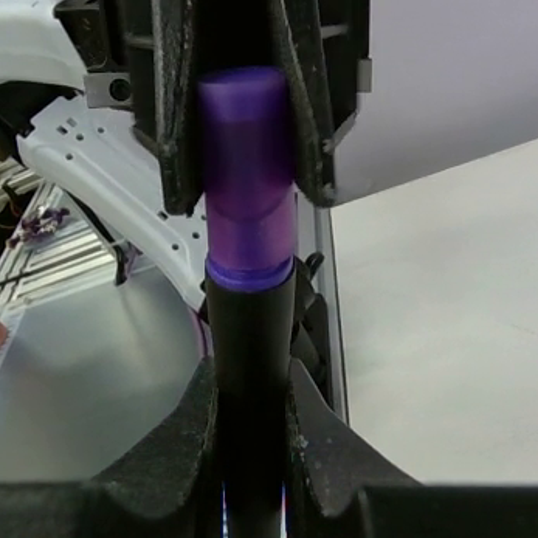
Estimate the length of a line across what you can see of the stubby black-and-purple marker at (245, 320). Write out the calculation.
Real size ≈ 1.5 cm
Edge pixels: (210, 322), (291, 319)
Size in pixels = √((291 − 210)² + (322 − 319)²) = 81 px
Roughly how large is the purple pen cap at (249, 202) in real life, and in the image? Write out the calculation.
Real size ≈ 3.5 cm
Edge pixels: (243, 69), (254, 290)
Size in pixels = √((254 − 243)² + (290 − 69)²) = 221 px
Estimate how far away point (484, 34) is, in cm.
65.8
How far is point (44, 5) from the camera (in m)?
0.316
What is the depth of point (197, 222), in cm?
47.5
